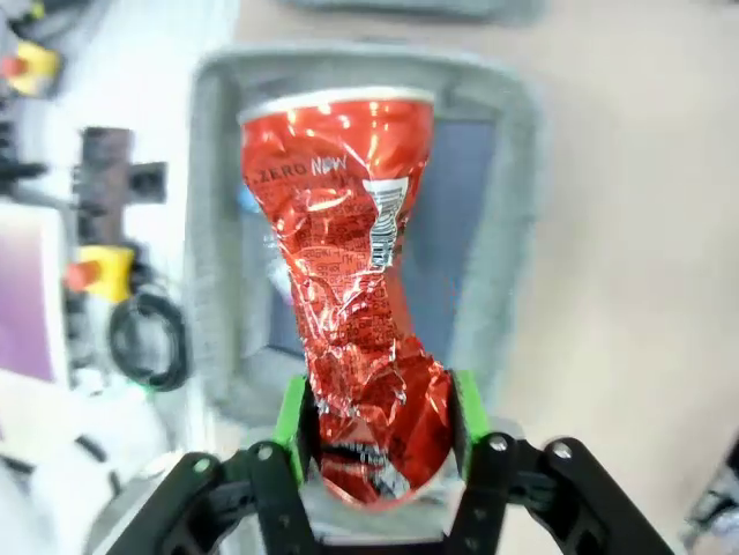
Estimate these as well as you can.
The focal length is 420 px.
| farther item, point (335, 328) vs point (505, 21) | point (505, 21) |
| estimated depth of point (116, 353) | 571 mm |
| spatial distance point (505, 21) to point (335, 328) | 289 mm |
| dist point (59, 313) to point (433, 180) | 626 mm |
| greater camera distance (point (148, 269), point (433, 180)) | point (148, 269) |
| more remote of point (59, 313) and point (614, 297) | point (59, 313) |
